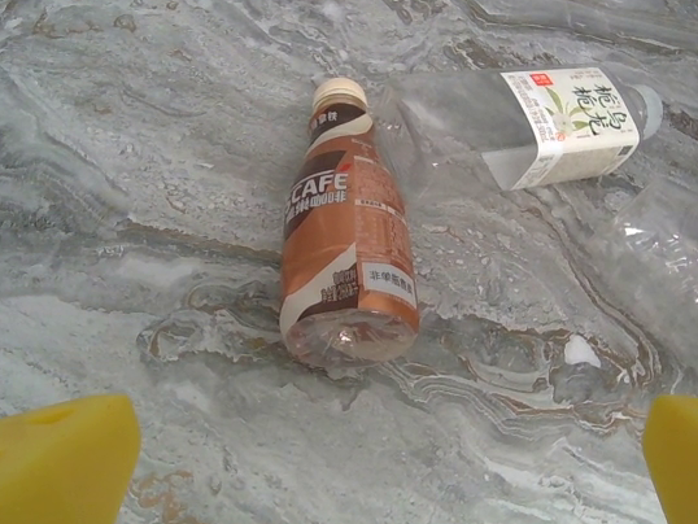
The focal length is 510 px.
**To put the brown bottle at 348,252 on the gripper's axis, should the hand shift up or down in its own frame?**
down

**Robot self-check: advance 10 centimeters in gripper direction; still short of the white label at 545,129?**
yes

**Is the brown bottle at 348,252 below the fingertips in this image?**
no

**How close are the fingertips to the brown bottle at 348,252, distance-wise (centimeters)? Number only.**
11.9

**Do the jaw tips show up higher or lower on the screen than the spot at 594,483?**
higher

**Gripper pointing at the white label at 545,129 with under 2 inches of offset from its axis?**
no

